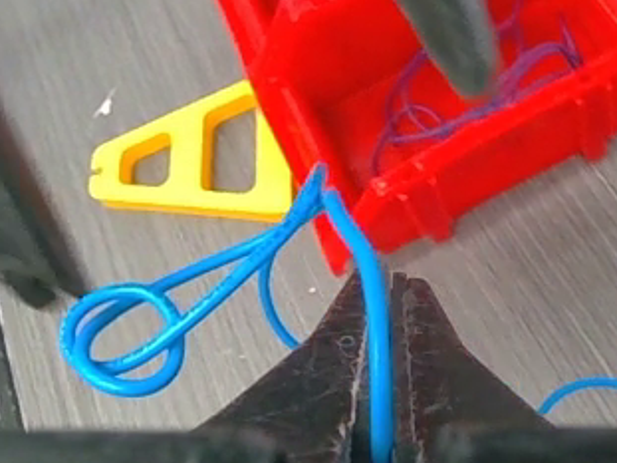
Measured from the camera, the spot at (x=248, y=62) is forty-nine centimetres away.
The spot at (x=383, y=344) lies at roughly eleven centimetres from the camera.
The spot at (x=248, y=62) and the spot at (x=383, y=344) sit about forty centimetres from each other.
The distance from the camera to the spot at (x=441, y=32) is thirteen centimetres.
